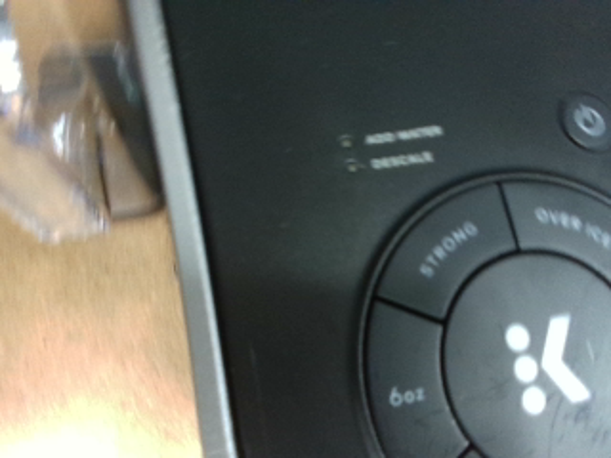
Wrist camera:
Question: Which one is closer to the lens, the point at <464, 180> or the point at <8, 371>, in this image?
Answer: point at <464, 180>

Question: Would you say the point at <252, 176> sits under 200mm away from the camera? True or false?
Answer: true

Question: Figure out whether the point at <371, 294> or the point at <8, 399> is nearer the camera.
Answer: point at <371, 294>

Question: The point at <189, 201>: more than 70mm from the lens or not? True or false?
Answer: true

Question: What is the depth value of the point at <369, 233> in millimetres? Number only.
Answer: 103

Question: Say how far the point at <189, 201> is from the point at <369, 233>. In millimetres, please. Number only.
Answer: 32

